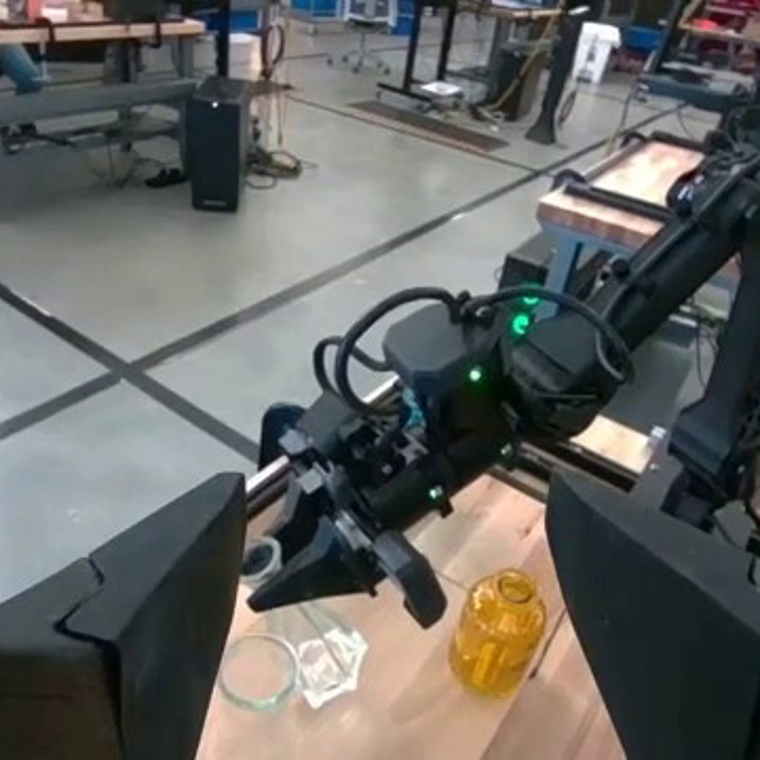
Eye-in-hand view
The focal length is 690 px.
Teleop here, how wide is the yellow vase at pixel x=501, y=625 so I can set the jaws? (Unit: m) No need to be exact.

About 0.06 m

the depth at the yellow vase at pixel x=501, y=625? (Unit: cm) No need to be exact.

About 49 cm

